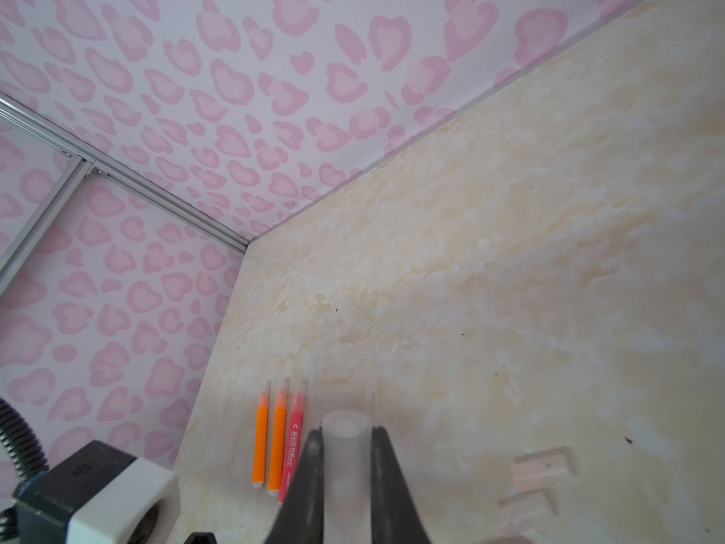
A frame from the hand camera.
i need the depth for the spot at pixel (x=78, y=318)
Looks like 60.2 cm.
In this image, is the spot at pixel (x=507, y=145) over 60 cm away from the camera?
no
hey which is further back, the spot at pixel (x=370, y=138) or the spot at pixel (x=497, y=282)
the spot at pixel (x=370, y=138)
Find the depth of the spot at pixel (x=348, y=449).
The camera is 8.9 cm from the spot at pixel (x=348, y=449).
